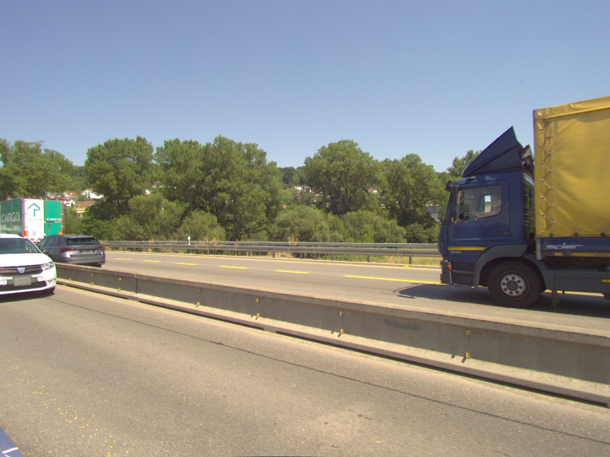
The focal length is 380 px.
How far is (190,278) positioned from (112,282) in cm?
310

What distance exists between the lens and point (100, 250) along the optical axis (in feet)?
45.3

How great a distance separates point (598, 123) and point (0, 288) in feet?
44.7

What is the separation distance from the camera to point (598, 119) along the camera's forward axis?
6.55 meters

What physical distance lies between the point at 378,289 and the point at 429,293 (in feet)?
3.90

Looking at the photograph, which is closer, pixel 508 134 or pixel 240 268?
pixel 508 134

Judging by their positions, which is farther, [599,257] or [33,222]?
[33,222]

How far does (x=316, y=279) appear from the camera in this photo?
11.1 meters

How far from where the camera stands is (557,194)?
6.89 metres

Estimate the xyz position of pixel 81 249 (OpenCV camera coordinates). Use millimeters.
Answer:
(-8034, 724, 13143)

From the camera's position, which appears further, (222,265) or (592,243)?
(222,265)

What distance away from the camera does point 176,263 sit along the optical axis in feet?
58.3

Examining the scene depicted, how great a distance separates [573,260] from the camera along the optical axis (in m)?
7.19

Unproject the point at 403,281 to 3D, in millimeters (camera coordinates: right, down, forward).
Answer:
(2743, 1455, 10897)

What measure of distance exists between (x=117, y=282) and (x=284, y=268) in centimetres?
743

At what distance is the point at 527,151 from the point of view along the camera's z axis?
731 centimetres

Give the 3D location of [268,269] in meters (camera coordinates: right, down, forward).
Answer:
(-1.39, 1.51, 14.32)

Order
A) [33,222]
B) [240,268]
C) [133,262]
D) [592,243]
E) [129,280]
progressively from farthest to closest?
[33,222]
[133,262]
[240,268]
[129,280]
[592,243]

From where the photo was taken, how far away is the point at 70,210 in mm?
26980

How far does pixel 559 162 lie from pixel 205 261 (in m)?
15.1

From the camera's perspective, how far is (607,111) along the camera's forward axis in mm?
6518

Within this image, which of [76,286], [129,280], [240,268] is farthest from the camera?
[240,268]

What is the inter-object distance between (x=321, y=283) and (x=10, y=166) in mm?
91363
